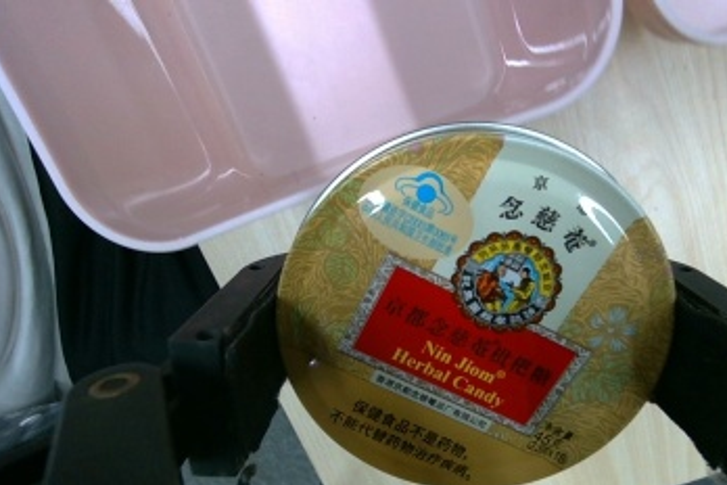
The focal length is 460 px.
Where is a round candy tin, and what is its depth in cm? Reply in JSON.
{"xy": [471, 308], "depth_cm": 6.9}
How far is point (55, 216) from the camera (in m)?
0.301
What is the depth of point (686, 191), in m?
0.260
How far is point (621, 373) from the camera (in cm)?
7.2
